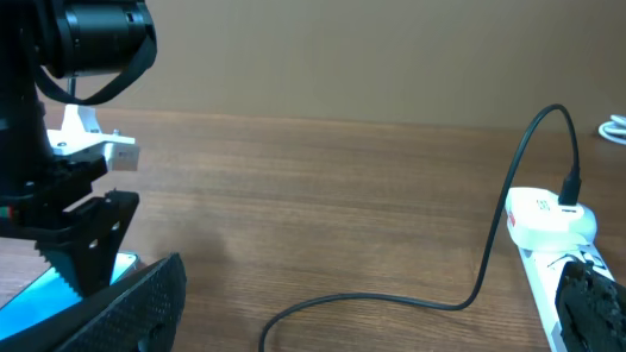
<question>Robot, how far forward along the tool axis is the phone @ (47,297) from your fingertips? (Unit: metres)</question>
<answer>0.149 metres</answer>
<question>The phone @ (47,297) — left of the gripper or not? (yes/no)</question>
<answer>yes</answer>
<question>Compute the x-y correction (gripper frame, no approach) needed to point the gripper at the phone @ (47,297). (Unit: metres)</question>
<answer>left by 0.258 metres; down by 0.171 metres</answer>
